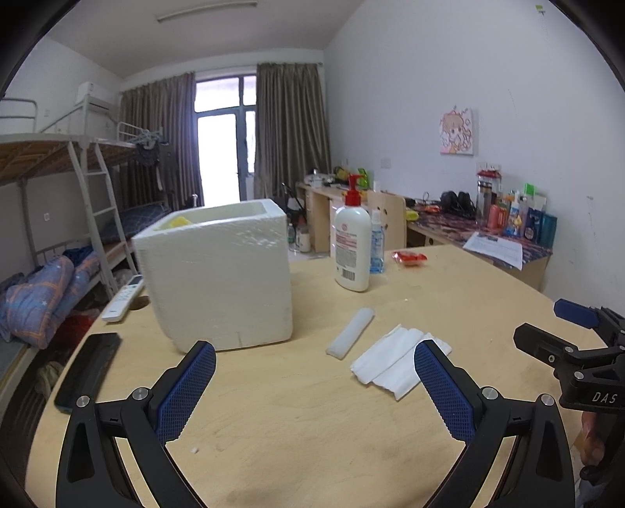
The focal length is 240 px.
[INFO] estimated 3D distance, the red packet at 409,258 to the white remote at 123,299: 590 millimeters.
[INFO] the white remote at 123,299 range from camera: 350 millimeters.
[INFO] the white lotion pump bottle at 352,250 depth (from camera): 379 millimeters.
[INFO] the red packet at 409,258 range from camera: 490 millimeters.
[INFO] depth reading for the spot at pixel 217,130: 2934 millimeters.
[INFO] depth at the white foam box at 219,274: 235 millimeters.
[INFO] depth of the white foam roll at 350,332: 298 millimeters.
